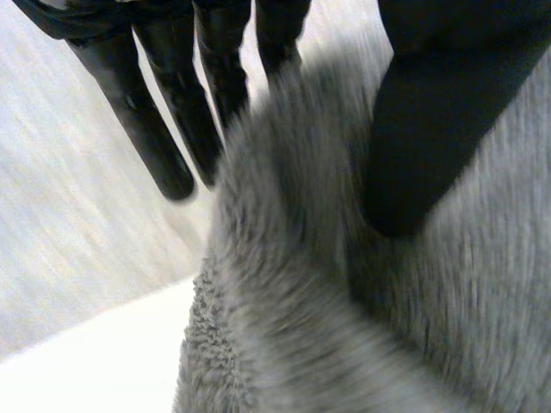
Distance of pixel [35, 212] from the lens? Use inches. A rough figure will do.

19 in

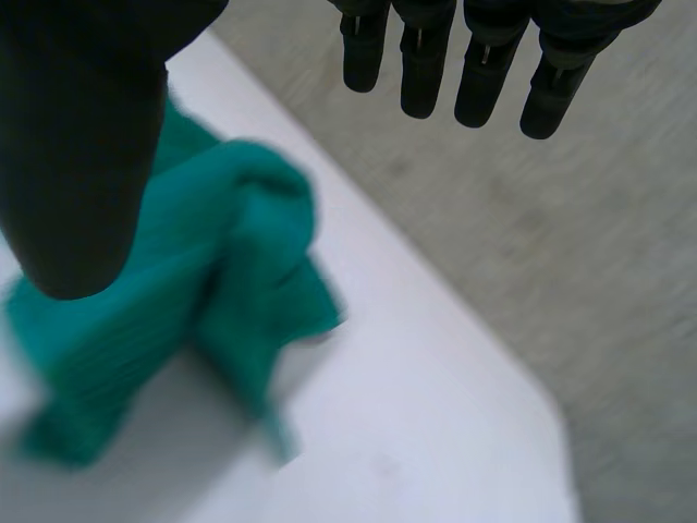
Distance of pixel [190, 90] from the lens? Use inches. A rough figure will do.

20 in

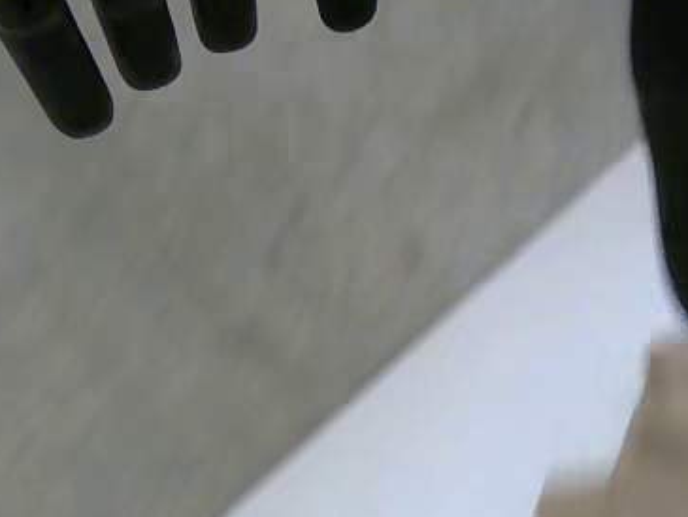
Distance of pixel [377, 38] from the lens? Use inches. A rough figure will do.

28 in

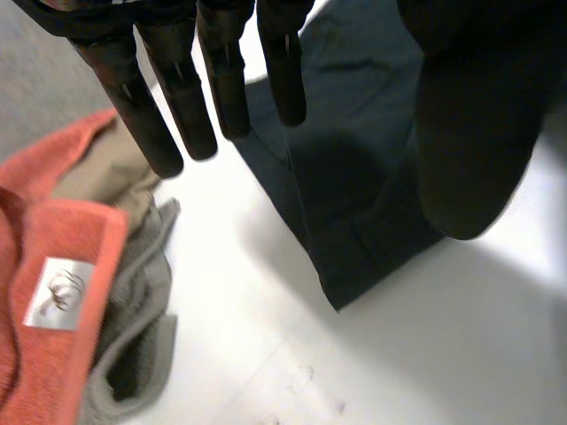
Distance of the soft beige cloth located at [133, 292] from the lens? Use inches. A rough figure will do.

11 in

